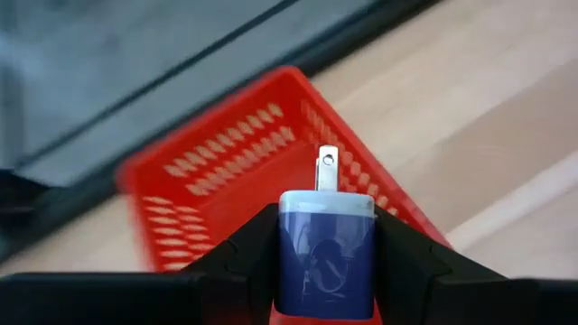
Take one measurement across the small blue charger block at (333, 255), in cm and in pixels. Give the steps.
True size ~ 2.7 cm
Edge pixels: (280, 253), (373, 257)
Size in pixels = sqrt((373 - 280)**2 + (257 - 253)**2) = 93 px
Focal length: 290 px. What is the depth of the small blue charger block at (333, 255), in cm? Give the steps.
Distance from the camera = focal length * true size / size in pixels = 290 * 2.7 / 93 = 8.4 cm
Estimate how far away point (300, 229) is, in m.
0.08
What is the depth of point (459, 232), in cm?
16.2
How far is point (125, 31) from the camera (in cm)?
164.4
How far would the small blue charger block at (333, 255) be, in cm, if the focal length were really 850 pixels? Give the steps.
Distance from the camera = focal length * true size / size in pixels = 850 * 2.7 / 93 = 24.7 cm
